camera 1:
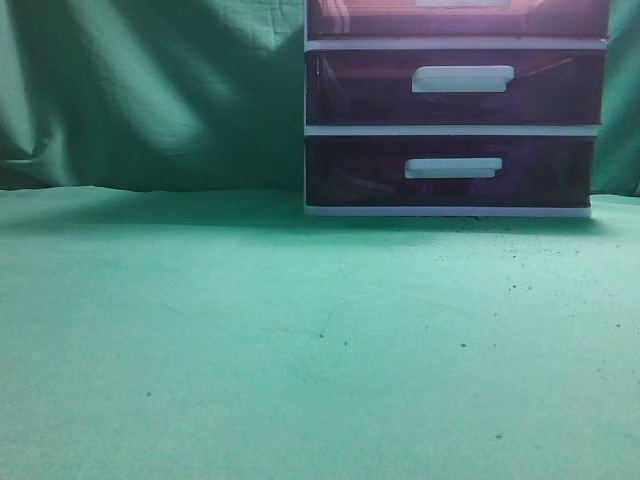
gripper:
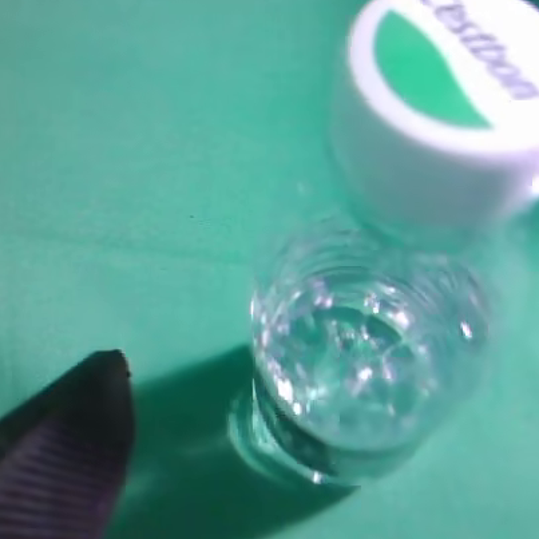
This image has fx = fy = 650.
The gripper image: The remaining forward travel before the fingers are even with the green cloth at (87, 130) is 6.7 inches.
